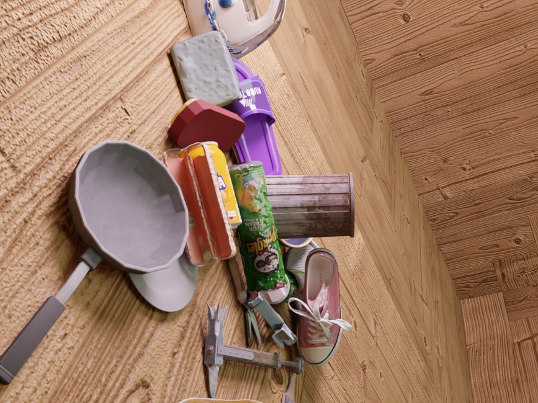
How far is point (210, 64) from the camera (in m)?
0.993
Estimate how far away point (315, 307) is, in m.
1.019
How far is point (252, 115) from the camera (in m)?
1.056
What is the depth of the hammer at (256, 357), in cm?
97.3
